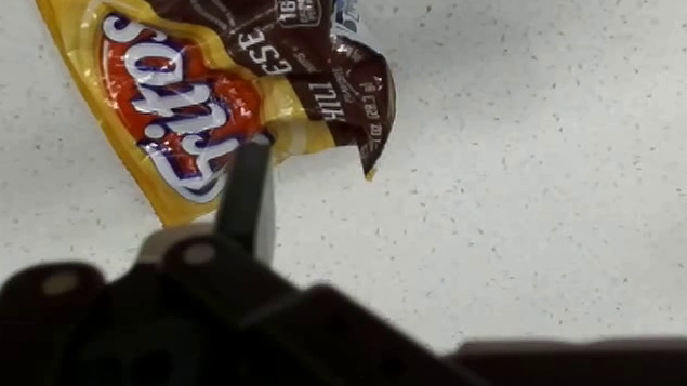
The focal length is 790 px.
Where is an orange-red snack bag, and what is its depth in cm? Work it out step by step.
Position in the image: (216, 54)
Opposite edges: (91, 106), (364, 35)
Span in the image = sqrt((364 - 91)^2 + (106 - 35)^2) = 282 px
Real span: about 11.5 cm
Depth = focal length * real span / span in the image = 790 * 11.5 / 282 = 32.2 cm
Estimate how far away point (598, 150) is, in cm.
37.6
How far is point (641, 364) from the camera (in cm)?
9.0
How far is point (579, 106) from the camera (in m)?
0.360
